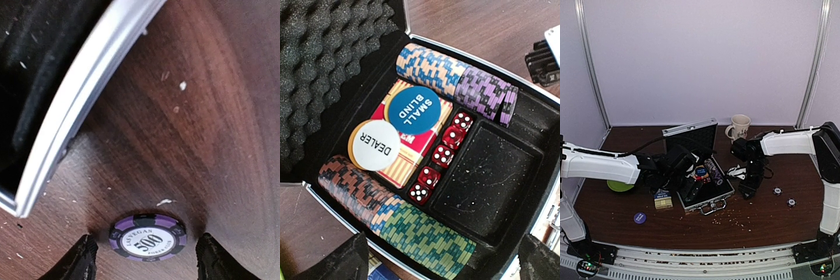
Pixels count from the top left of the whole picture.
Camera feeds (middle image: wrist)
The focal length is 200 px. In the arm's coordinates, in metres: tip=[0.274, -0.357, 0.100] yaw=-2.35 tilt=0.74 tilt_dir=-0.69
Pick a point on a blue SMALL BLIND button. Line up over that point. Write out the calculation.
Blue SMALL BLIND button: at (413, 111)
Where the gripper would land: (448, 234)
Gap right in the picture: about -0.031 m
Gap up in the picture: about 0.104 m
Picture right, in the arm's axes = (cos(yaw), sin(yaw)) = (cos(-2.35), sin(-2.35)) = (-0.703, -0.711)
Picture up, in the arm's axes = (-sin(yaw), cos(yaw)) = (0.711, -0.703)
Move = gap right * picture right + gap up * picture up = -0.031 * (-0.703, -0.711) + 0.104 * (0.711, -0.703) = (0.096, -0.051) m
Target = tip + move = (0.274, -0.357) + (0.096, -0.051) = (0.370, -0.408) m
Distance to move = sqrt(0.096^2 + (-0.051)^2) = 0.109 m
Lined up to begin with (within 0.02 m)? 0.109 >= 0.02, so no
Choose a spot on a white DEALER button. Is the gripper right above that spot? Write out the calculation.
White DEALER button: at (373, 145)
Where the gripper would land: (448, 234)
Gap right in the picture: about -0.067 m
Gap up in the picture: about 0.074 m
Picture right, in the arm's axes = (cos(yaw), sin(yaw)) = (cos(-2.35), sin(-2.35)) = (-0.703, -0.711)
Picture up, in the arm's axes = (-sin(yaw), cos(yaw)) = (0.711, -0.703)
Move = gap right * picture right + gap up * picture up = -0.067 * (-0.703, -0.711) + 0.074 * (0.711, -0.703) = (0.100, -0.004) m
Target = tip + move = (0.274, -0.357) + (0.100, -0.004) = (0.374, -0.361) m
Distance to move = sqrt(0.100^2 + (-0.004)^2) = 0.100 m
Lined up (within 0.02 m)? 0.100 >= 0.02, so no
